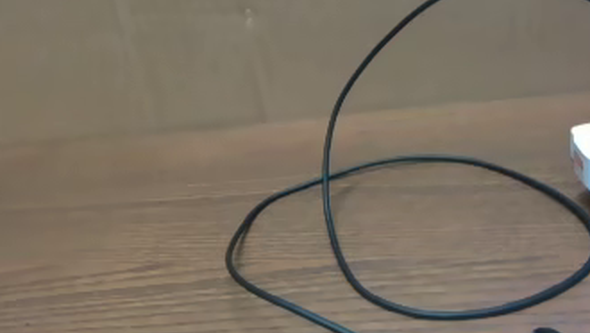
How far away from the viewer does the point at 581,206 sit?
42.4cm

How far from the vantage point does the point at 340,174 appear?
52.2 centimetres

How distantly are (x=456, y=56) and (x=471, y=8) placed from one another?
0.161 ft

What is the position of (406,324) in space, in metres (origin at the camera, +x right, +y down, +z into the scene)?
(0.065, 0.093, 0.354)

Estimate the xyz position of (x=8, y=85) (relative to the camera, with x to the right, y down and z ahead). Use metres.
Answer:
(-0.359, -0.101, 0.690)

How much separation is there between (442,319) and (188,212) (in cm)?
24.0

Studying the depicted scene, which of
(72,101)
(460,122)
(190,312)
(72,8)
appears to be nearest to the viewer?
(190,312)

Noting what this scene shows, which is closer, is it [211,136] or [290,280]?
[290,280]

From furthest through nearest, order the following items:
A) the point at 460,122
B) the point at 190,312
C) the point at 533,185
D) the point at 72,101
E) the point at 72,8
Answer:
the point at 72,101, the point at 72,8, the point at 460,122, the point at 533,185, the point at 190,312

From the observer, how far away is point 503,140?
52.8cm

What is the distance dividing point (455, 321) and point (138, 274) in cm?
22.8

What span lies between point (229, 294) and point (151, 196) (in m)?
0.181

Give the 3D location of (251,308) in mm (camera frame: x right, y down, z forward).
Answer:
(-29, 93, 384)

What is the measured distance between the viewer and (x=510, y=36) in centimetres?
57.8

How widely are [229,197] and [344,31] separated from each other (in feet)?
0.705

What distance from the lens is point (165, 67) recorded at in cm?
64.6

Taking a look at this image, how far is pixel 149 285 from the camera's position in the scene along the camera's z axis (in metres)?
0.423

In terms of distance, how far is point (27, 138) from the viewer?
72.2 cm

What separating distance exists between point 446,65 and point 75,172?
0.408m

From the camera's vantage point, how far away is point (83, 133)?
2.311 feet

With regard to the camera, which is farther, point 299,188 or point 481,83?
point 481,83

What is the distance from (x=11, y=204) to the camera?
57.4 centimetres

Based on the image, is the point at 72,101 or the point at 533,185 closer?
the point at 533,185
